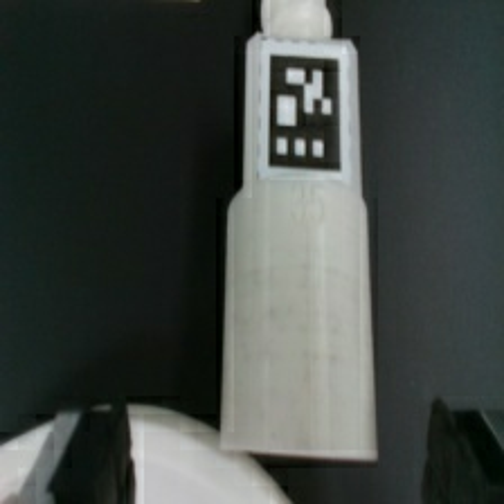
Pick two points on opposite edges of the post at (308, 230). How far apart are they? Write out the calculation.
Physical span ≈ 3.7 cm
Edges: (228, 230), (367, 230)
Span in the image = 367 - 228 = 139 px
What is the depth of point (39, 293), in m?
0.125
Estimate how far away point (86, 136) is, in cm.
12.9
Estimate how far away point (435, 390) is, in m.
0.127
